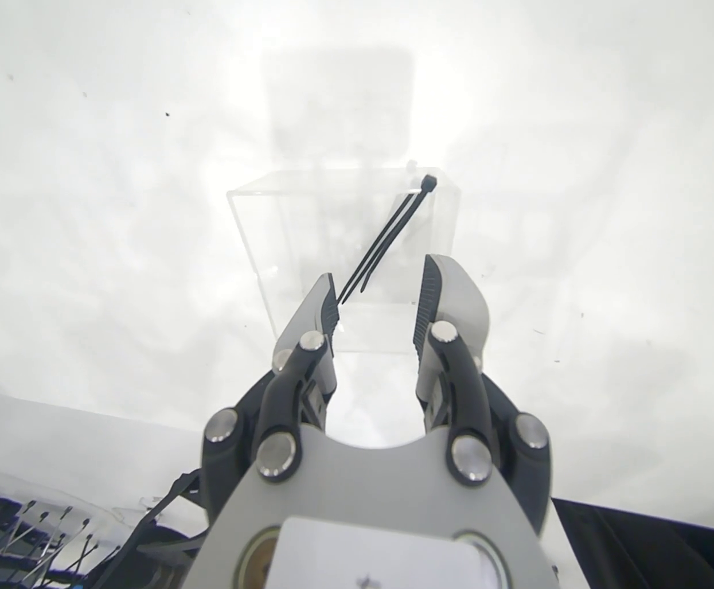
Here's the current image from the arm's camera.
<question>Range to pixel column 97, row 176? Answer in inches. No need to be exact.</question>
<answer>6 in from the camera.</answer>
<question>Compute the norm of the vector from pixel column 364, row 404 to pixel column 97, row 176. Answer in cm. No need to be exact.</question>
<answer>26 cm or so.</answer>
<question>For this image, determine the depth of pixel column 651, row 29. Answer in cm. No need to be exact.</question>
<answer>The camera is 8 cm from pixel column 651, row 29.</answer>
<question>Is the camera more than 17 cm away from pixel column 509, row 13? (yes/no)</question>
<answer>no</answer>
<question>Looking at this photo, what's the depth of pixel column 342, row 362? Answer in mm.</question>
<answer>That's 224 mm.</answer>
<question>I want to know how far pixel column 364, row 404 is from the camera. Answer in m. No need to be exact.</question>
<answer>That's 0.26 m.</answer>
